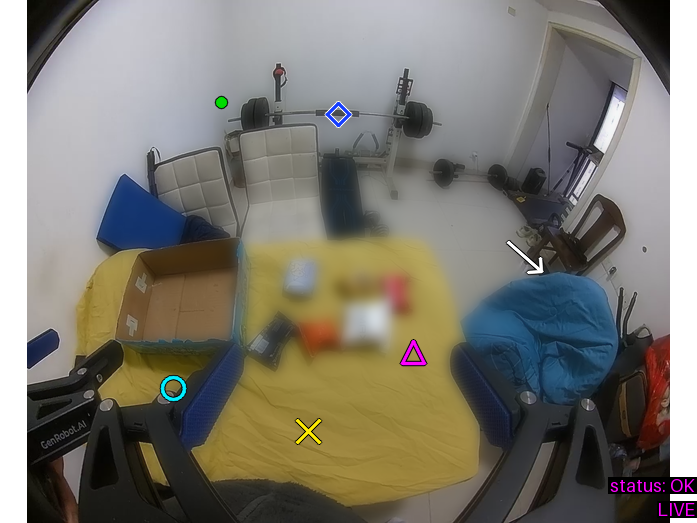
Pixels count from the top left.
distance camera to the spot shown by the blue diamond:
155.5 cm
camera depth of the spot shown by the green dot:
143.2 cm
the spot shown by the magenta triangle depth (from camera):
51.9 cm
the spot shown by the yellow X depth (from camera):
41.2 cm
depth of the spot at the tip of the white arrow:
165.3 cm
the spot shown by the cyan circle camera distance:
41.8 cm
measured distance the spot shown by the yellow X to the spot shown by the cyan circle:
31.9 cm
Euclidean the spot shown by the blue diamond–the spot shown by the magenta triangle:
169.5 cm
